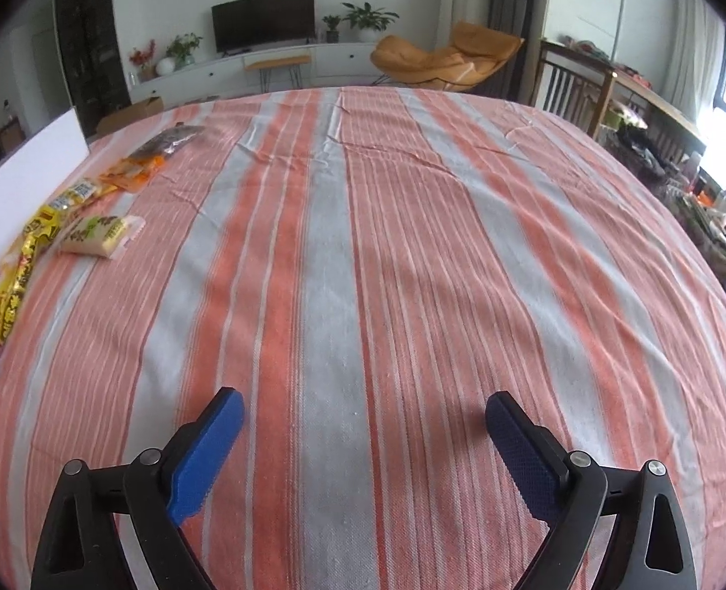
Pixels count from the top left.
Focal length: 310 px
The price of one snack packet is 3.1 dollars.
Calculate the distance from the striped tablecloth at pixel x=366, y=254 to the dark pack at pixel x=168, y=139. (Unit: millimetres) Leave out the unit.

270

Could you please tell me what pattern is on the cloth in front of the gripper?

The cloth has stripes in shades of red and pale grey.

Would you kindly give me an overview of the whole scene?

A gripper's two fingers reach over a large surface covered with a striped cloth, with several colourful packets and a white box over on the left. Behind it are a white cabinet with a television and plants, and a tan lounge chair. Assorted clutter and wooden furniture can be seen on the right.

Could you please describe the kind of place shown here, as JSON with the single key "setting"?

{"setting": "indoor living area"}

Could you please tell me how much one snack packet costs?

3.1 dollars

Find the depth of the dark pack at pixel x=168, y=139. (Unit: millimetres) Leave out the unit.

252

